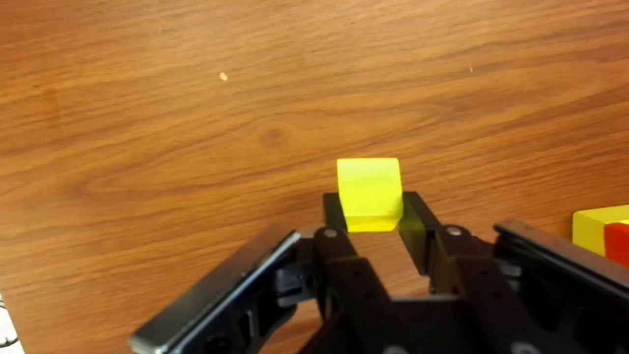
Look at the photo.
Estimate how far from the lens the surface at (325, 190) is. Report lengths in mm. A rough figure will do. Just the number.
261

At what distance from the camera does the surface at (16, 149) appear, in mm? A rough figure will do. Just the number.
239

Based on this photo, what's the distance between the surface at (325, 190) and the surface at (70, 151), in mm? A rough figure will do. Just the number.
175

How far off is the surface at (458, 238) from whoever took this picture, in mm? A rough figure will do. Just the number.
124

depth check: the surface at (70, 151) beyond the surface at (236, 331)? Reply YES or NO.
YES

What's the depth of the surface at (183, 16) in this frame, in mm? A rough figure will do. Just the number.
231

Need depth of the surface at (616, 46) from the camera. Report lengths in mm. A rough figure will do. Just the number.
254

